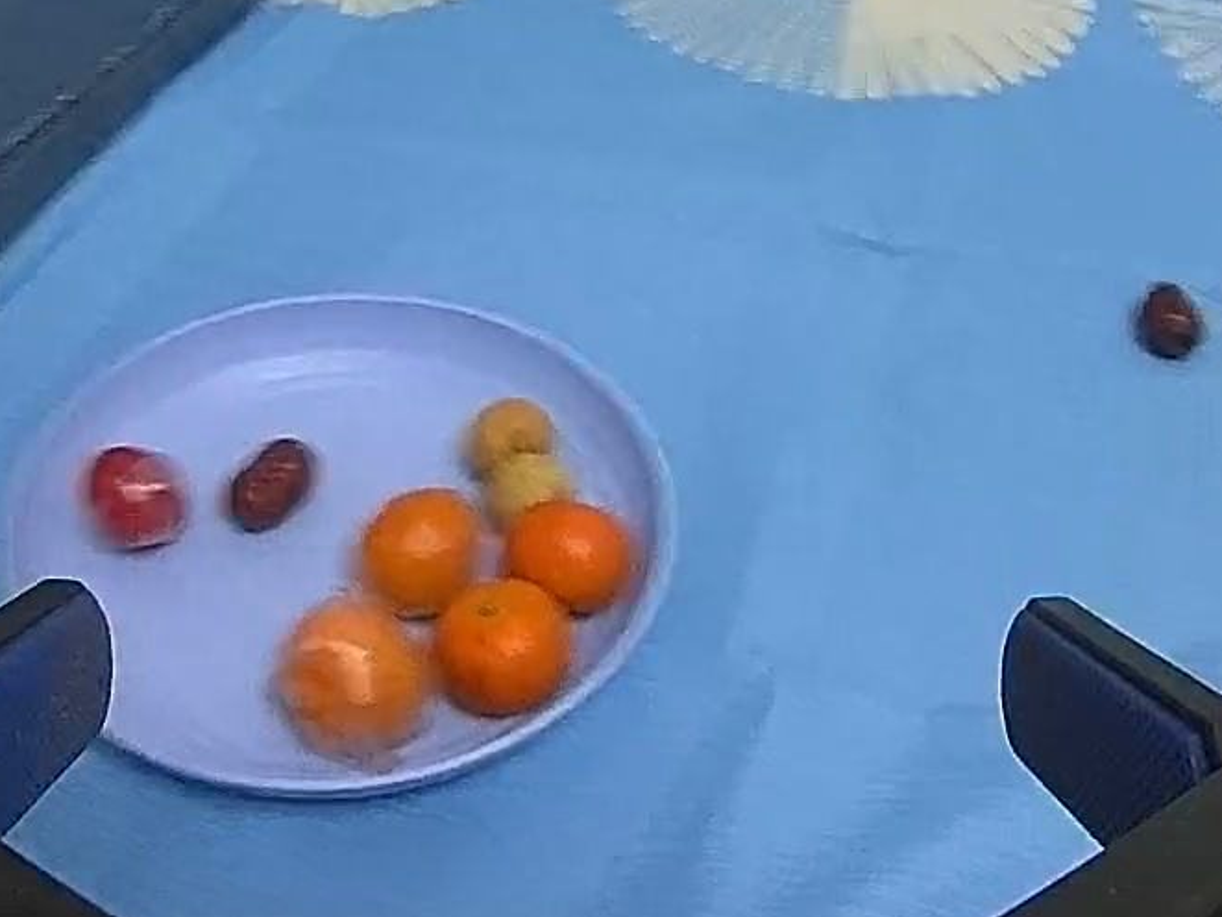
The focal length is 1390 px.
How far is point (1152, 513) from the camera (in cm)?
42.7
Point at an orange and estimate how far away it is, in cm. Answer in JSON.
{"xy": [501, 642], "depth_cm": 35.7}
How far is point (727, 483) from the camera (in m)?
0.443
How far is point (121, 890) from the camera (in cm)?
31.8
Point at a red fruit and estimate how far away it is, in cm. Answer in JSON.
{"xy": [132, 492], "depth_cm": 40.2}
